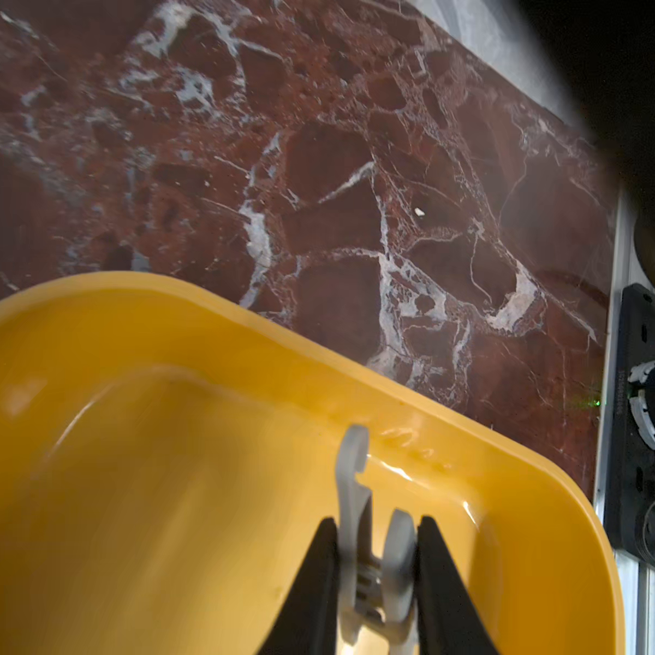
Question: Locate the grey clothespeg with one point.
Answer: <347, 492>

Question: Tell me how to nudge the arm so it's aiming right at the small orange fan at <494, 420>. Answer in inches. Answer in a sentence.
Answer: No small orange fan in view, so I can't say.

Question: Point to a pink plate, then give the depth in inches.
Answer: No pink plate in view, so I can't say.

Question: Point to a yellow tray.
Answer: <82, 453>

